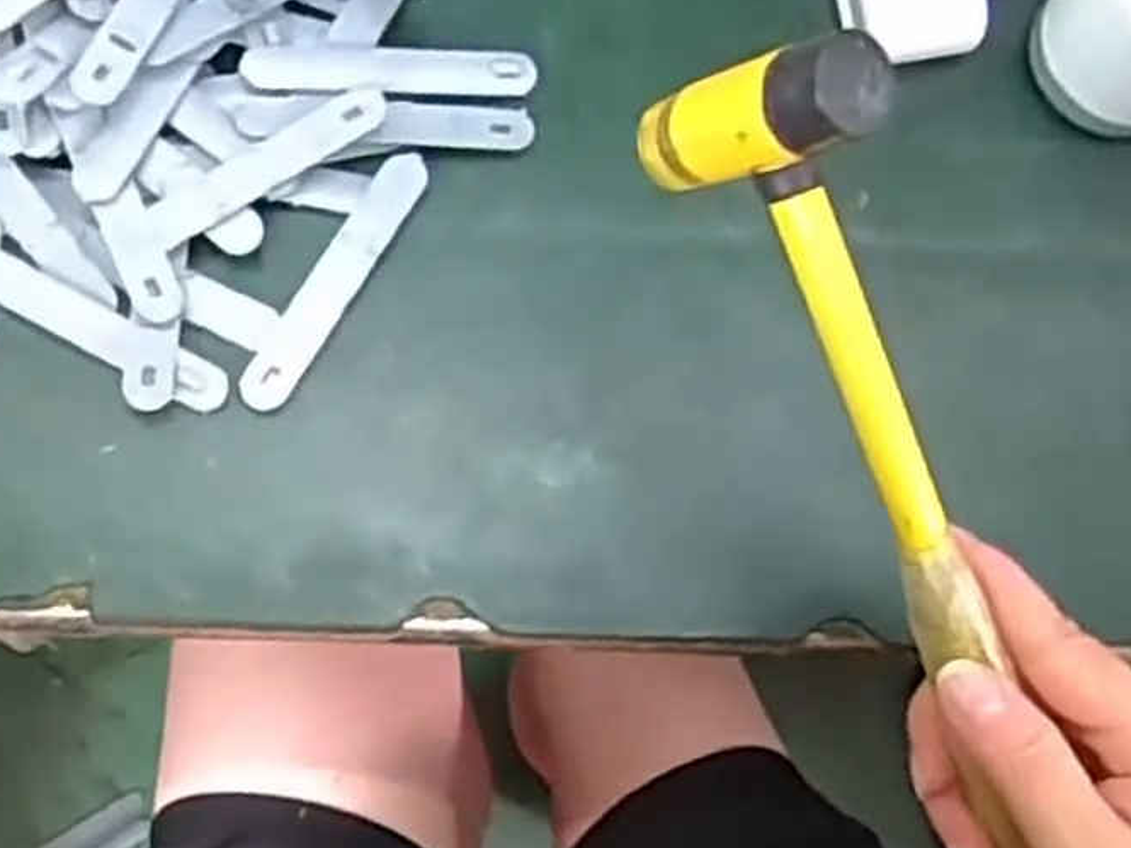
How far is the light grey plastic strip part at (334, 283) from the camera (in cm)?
41.0
